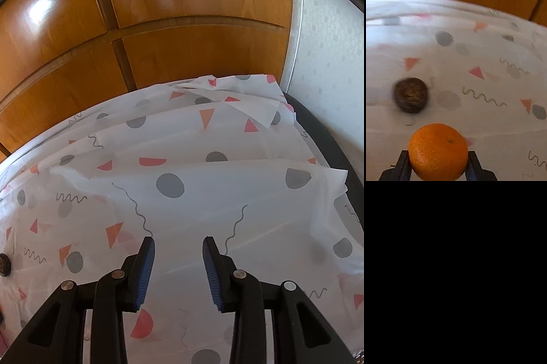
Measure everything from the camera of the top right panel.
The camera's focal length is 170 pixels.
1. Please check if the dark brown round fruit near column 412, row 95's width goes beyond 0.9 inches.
Yep
